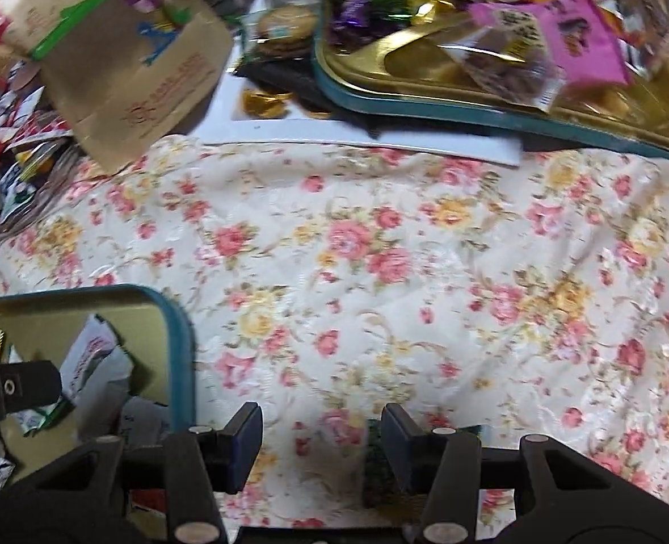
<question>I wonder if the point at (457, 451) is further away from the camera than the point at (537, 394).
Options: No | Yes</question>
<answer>No</answer>
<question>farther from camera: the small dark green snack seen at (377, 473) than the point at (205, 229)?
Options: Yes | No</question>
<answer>No</answer>
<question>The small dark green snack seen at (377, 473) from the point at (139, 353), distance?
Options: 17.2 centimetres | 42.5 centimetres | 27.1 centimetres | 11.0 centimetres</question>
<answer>17.2 centimetres</answer>
